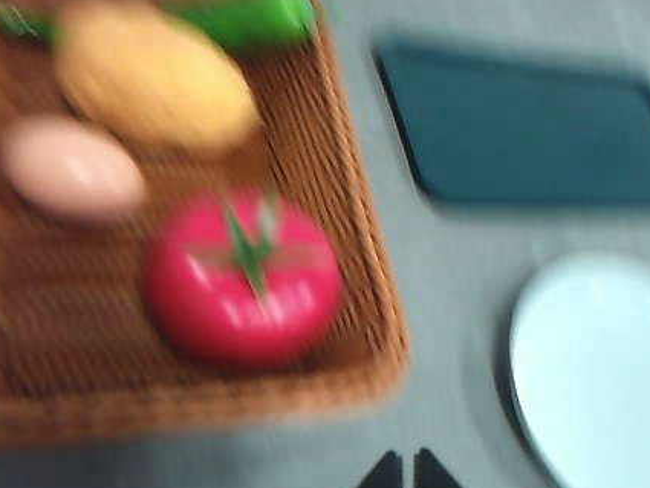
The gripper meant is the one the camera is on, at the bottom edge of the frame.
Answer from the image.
Input: For alignment with the orange fruit at (153,72), how much vertical motion in the tool frame does the gripper need?
Output: up 5.8 centimeters
Input: how far till the fingertips are even with the pepper at (250,14)
Output: ~30.2 centimeters
Input: Gripper fingertips — closer to the tomato at (243,276) or the basket at (360,263)?
Output: the tomato
Input: How far to go forward till I'm level with the orange fruit at (153,72)?
Output: ~24.0 centimeters
